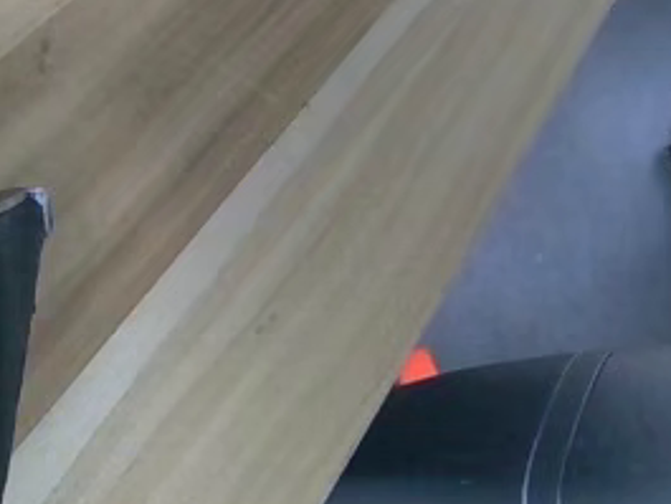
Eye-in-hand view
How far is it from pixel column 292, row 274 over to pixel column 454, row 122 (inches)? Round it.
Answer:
3 in.
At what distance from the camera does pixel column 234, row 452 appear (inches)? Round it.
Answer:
8 in.
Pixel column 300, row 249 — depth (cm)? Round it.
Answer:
23 cm.
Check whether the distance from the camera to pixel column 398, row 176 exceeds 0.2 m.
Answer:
Yes.
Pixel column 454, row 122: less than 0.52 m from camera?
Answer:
Yes.
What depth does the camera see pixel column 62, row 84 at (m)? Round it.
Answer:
0.21 m.
